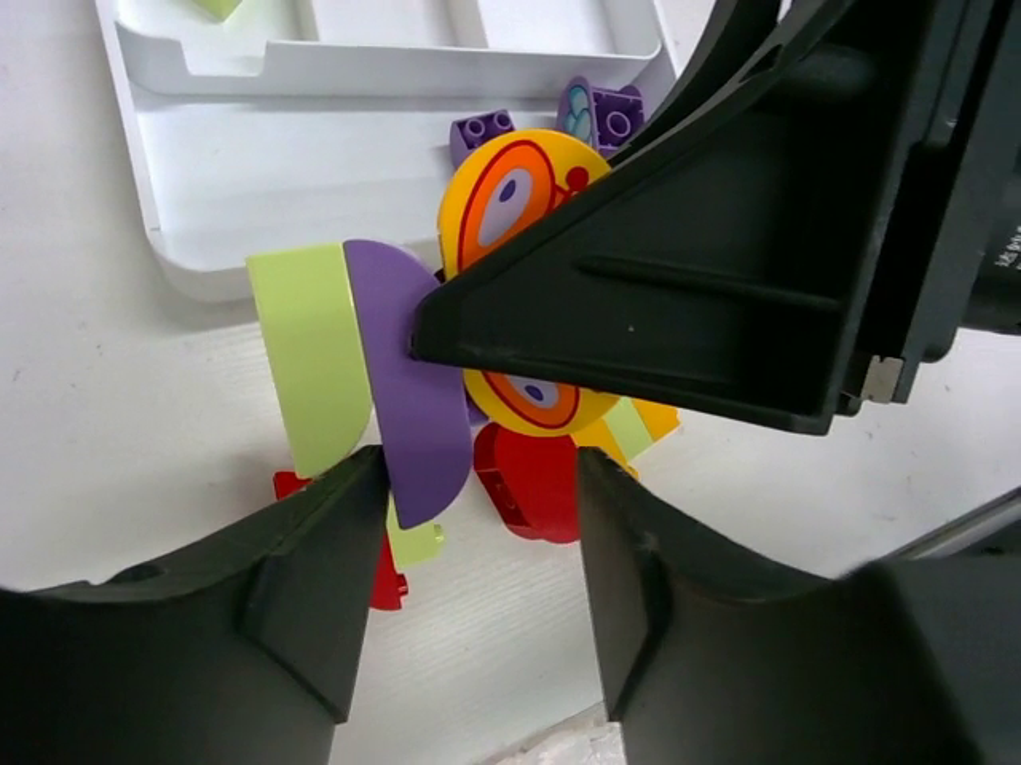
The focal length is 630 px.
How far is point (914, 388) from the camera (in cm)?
42.6
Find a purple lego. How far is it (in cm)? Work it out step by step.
Position in the image: (469, 131)
Endpoints: (449, 148), (507, 110)
Apparent span = √((507 - 449)² + (148 - 110)²) = 69 px
True span ≈ 3.4 cm
Depth = focal length × true span / apparent span = 630 × 3.4 / 69 = 31.0 cm
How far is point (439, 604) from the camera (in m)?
0.283
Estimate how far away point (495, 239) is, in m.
0.126
